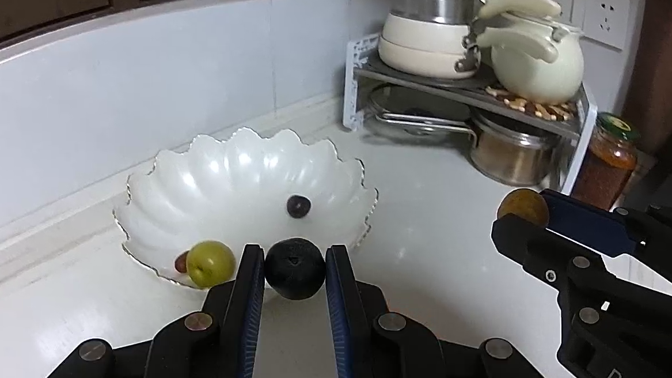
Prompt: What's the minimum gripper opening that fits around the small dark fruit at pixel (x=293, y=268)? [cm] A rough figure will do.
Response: 2 centimetres

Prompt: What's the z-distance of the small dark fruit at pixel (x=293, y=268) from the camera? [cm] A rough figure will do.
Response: 12 centimetres

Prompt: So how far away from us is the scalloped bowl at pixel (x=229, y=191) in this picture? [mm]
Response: 473 millimetres

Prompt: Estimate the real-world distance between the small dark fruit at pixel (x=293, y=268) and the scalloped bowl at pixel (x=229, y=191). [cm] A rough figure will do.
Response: 37 centimetres

